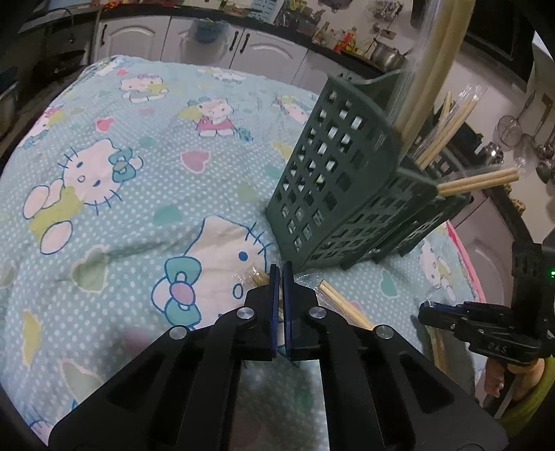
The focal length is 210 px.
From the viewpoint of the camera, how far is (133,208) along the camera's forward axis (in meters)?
0.130

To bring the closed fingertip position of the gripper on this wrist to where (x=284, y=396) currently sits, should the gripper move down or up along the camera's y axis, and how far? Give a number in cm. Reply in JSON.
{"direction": "down", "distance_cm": 6.9}

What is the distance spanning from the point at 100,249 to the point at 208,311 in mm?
82

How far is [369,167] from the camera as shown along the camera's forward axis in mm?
87

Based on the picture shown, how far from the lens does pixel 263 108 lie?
1.051 feet

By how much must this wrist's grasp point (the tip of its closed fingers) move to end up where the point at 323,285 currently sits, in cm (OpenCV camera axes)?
(3.2, 1.0, 1.0)

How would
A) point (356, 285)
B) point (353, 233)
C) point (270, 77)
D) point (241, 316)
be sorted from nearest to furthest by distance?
point (241, 316), point (353, 233), point (356, 285), point (270, 77)

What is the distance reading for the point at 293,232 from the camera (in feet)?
0.481

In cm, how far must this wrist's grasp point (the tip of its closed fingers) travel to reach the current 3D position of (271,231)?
4.9

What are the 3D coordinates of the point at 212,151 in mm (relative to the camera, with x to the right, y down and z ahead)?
(-66, -71, 203)

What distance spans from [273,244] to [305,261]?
35 mm

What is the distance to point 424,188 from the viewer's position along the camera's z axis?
3.96 inches

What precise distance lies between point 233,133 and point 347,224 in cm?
19.2

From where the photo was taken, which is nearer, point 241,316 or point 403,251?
point 241,316

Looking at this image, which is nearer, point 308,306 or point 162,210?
point 308,306

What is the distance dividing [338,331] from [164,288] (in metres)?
0.098

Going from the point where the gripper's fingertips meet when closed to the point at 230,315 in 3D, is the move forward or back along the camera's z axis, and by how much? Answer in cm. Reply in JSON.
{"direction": "back", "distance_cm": 5.4}

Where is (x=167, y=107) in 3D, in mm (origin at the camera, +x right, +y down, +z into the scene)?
(-145, -150, 226)

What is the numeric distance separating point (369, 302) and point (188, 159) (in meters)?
0.207

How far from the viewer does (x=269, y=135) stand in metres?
0.267

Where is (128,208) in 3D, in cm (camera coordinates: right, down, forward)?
(-10.8, -0.9, 12.8)

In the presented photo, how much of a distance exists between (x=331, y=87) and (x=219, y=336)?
0.133 meters

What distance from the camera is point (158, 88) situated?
25.2 centimetres

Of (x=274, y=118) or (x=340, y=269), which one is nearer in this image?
(x=340, y=269)

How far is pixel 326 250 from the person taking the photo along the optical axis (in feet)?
0.442

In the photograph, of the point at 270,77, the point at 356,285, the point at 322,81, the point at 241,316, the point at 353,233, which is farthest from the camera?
the point at 270,77

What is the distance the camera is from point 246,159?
0.708 feet
